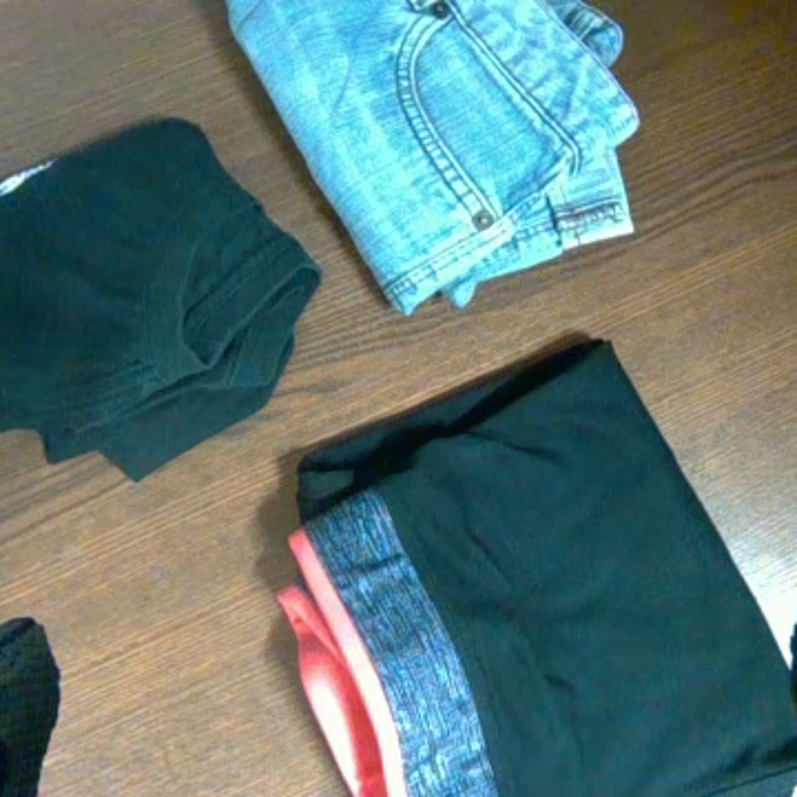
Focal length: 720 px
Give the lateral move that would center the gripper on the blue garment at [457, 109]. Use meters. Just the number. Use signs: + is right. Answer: 0.029
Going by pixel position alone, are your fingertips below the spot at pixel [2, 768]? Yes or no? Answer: no
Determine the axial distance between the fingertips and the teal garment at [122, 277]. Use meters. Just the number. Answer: 0.258
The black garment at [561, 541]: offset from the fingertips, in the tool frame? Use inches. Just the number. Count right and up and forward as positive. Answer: [3.0, -5.1, 8.2]
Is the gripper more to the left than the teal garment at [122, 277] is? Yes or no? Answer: no
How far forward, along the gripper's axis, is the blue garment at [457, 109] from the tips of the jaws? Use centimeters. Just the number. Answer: 30.6
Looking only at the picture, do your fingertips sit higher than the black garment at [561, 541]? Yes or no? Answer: no
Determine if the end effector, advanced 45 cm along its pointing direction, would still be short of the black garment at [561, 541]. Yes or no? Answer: no
